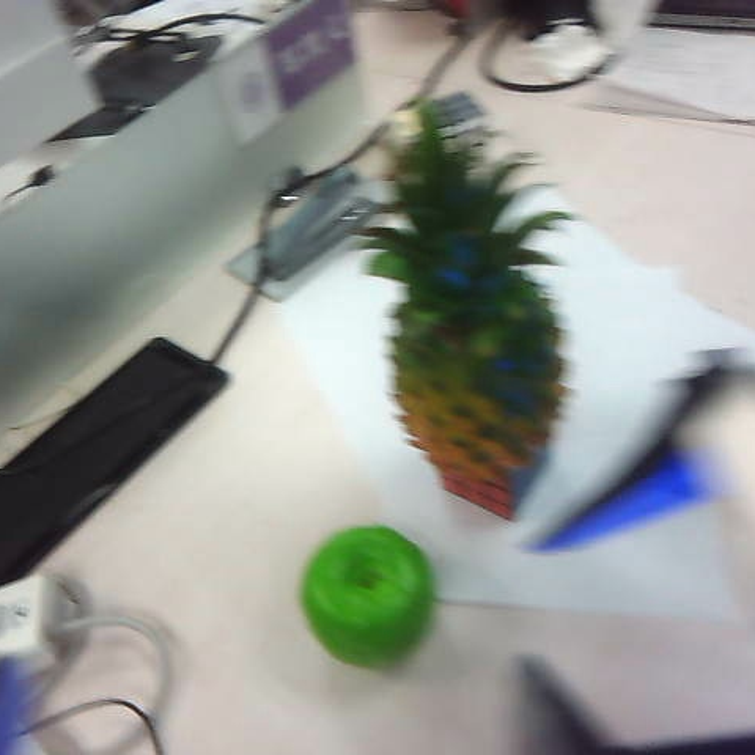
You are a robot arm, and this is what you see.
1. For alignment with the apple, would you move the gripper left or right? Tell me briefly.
Going by the photo, right.
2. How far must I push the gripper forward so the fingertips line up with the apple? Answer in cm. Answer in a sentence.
I'd say 22.5 centimeters.
